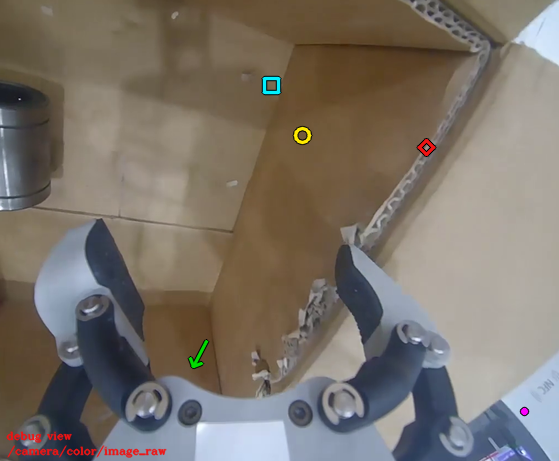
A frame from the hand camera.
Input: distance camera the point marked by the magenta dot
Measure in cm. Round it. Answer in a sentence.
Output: The point marked by the magenta dot lies at roughly 249 centimetres from the camera.
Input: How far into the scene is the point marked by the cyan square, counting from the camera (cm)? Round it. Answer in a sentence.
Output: The depth of the point marked by the cyan square is 21 centimetres.
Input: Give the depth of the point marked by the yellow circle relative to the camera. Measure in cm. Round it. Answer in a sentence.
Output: The depth of the point marked by the yellow circle is 18 centimetres.
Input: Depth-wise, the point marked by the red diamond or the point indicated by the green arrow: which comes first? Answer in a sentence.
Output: Between the point marked by the red diamond and the point indicated by the green arrow, the lens is nearest to the point marked by the red diamond.
